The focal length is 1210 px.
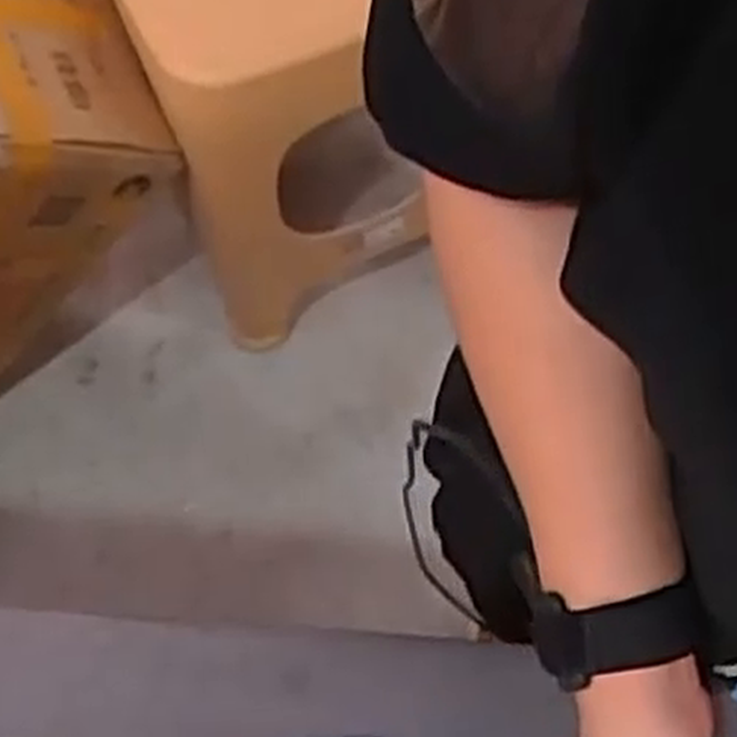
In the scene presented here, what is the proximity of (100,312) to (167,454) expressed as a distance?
24.8 centimetres

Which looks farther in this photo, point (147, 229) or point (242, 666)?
point (147, 229)

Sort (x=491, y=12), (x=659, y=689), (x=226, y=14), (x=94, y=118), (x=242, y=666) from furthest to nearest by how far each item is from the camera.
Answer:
1. (x=226, y=14)
2. (x=94, y=118)
3. (x=242, y=666)
4. (x=659, y=689)
5. (x=491, y=12)

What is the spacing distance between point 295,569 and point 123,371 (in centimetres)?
31.3

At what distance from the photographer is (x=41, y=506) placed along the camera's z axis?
1.375 metres

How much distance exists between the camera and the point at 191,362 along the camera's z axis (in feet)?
4.712

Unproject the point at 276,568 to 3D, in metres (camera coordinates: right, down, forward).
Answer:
(-0.104, 0.226, 1.366)

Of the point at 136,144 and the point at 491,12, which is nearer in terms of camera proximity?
the point at 491,12

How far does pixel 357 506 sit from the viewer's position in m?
1.374

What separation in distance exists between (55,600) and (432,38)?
3.761 feet

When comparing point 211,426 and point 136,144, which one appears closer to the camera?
point 136,144

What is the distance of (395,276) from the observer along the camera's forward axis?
1.395 metres

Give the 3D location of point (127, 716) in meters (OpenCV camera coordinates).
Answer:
(-0.114, 0.165, 0.572)

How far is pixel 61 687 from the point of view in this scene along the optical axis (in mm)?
578

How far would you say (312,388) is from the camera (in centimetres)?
138.4

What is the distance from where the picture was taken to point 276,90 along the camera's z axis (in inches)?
41.12

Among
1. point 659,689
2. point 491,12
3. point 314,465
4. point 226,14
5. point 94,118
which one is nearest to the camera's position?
point 491,12

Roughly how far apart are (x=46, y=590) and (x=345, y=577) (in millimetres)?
336

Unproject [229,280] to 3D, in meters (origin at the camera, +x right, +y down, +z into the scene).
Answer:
(-0.145, -0.091, 1.271)

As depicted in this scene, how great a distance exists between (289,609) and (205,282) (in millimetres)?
402

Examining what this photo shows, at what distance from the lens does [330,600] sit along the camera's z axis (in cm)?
138.5

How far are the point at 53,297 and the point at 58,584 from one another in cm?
34.4

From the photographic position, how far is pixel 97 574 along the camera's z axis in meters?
1.366
